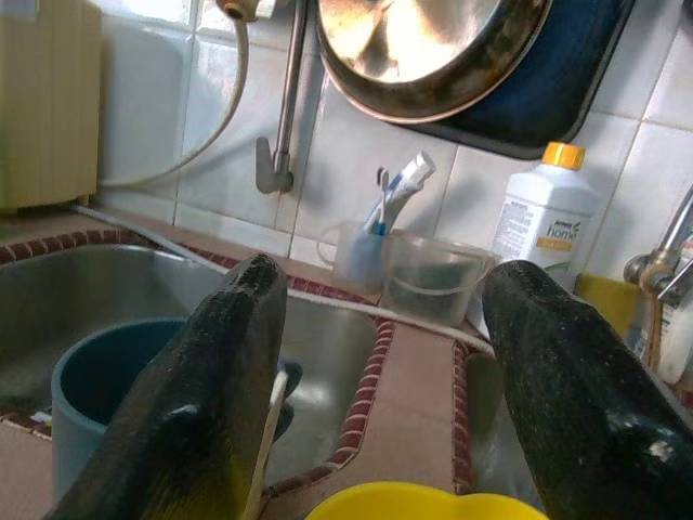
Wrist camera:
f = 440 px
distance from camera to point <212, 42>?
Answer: 60.1 cm
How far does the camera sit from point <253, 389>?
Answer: 7.3 cm
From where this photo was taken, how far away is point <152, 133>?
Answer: 64.7 cm
